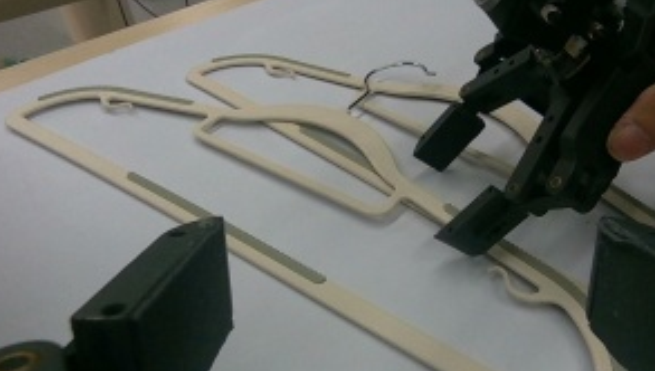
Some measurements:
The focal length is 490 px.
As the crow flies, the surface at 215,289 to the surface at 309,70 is 32.1cm.
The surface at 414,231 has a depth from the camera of 25.4cm.
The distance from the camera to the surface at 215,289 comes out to 9.3cm.
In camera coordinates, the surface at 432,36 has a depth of 43.8cm.
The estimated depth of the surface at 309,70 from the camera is 39.4cm.
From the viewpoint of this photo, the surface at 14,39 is 192.7cm away.
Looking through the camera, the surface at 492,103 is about 25.7cm away.
